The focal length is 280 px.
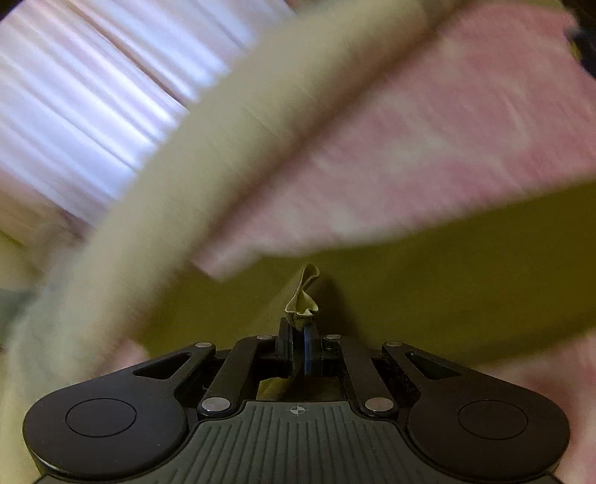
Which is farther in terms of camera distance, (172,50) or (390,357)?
(172,50)

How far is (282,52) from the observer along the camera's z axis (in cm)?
39.5

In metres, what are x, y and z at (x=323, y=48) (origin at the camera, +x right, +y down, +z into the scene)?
(0.035, -0.302, 0.315)

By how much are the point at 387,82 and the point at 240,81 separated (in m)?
0.27

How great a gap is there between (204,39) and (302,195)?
1.33 metres

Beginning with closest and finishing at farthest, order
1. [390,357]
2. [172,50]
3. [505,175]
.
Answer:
[390,357] < [505,175] < [172,50]

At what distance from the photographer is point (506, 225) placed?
0.568 feet

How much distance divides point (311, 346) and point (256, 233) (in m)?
0.27

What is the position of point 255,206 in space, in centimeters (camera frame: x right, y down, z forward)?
(-5.9, -7.1, 37.4)

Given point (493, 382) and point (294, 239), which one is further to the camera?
point (294, 239)

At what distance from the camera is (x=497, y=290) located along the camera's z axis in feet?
0.52

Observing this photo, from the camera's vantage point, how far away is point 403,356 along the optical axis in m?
0.08

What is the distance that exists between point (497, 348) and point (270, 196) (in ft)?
1.05

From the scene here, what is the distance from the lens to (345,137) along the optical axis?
34.8 centimetres

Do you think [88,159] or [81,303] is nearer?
[81,303]

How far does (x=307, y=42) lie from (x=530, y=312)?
0.47 m

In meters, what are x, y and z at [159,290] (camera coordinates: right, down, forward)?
(-0.210, 0.049, 0.384)

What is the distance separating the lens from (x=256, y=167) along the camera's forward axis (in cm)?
34.1

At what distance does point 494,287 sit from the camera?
162mm

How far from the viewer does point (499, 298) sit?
0.16 metres

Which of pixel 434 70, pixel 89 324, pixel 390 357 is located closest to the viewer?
pixel 390 357

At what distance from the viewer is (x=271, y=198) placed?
0.37 m

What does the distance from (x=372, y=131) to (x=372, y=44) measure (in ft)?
0.46
